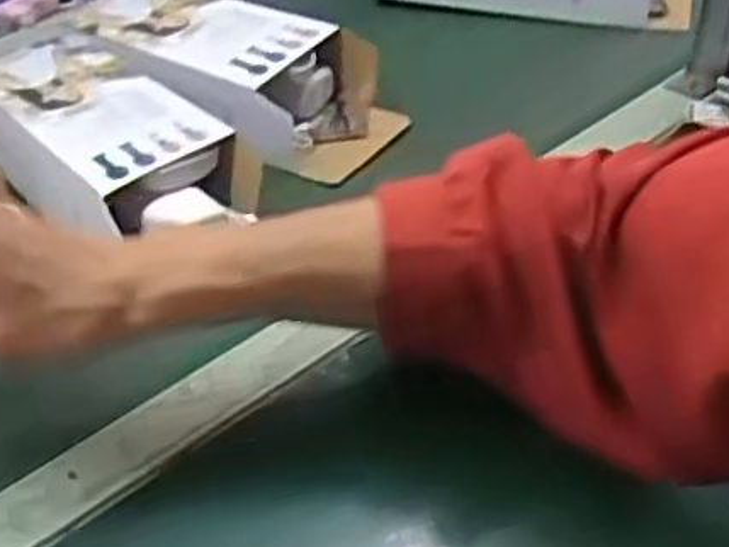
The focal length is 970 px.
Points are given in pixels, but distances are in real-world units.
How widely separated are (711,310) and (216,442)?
9.11 inches

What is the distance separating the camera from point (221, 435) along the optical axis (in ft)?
1.509

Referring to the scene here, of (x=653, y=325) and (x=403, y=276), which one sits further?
(x=403, y=276)

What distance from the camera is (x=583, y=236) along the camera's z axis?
410 millimetres

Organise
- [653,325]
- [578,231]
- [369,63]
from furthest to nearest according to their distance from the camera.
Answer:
[369,63] > [578,231] > [653,325]

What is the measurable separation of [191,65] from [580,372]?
14.96 inches

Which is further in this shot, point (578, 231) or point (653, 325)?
point (578, 231)

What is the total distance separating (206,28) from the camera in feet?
2.272

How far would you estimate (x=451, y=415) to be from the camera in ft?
1.548

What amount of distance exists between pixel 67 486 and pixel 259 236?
0.148 meters

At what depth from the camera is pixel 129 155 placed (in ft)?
1.886

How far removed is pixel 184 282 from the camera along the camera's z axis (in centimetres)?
40.7

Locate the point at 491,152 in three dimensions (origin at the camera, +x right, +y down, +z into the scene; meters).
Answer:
(0.054, -0.051, 0.427)

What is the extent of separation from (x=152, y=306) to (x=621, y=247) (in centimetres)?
19.1

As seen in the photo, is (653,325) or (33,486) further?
(33,486)

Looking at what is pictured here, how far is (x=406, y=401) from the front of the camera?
0.475 m

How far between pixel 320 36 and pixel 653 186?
35.4 cm

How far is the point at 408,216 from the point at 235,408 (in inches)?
5.24

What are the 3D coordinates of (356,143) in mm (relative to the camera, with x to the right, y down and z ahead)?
(-7, -86, 668)

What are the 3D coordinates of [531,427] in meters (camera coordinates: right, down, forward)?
(0.080, 0.075, 0.471)

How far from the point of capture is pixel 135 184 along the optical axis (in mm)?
562

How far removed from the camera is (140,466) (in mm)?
446

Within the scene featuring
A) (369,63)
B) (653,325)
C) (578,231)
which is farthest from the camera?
(369,63)
